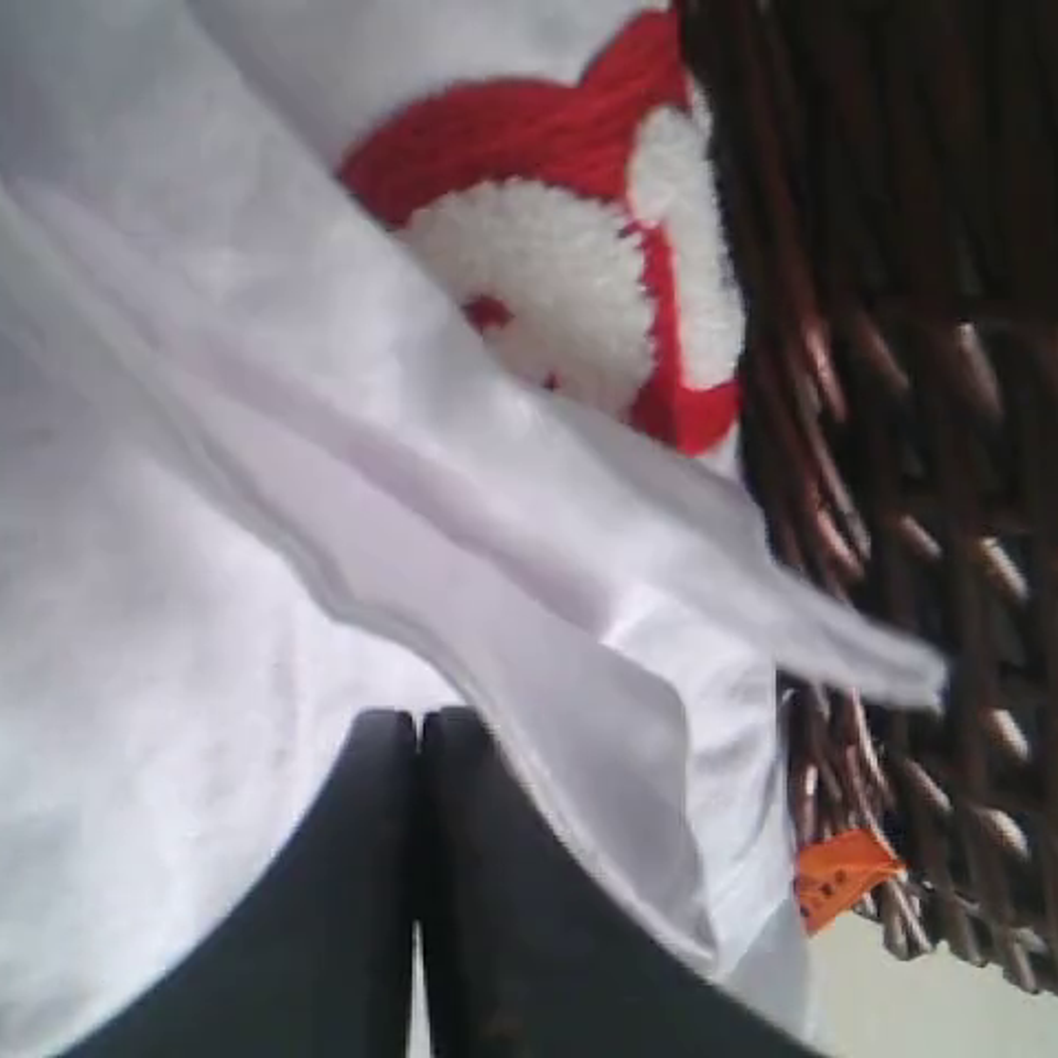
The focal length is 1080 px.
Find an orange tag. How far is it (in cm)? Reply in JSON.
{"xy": [843, 876], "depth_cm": 24.1}
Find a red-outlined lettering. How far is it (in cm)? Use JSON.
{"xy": [567, 245], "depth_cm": 15.7}
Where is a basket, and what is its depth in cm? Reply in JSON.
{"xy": [964, 441], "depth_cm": 18.2}
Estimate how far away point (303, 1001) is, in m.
0.07
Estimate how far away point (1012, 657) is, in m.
0.20
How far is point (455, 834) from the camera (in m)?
0.09
